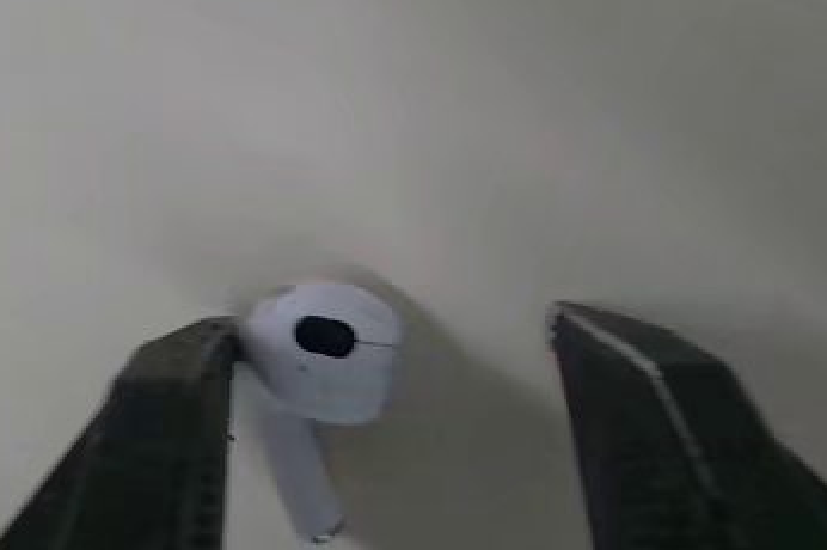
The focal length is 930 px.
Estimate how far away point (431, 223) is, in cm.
10.8
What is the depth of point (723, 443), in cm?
6.9
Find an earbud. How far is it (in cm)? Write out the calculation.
Location: (321, 338)
Endpoints: (272, 479), (341, 283)
Apparent size = sqrt((341 - 272)^2 + (479 - 283)^2) = 208 px
Physical size ≈ 2.6 cm
Depth = focal length * physical size / apparent size = 930 * 2.6 / 208 = 11.6 cm
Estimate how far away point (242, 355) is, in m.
0.110
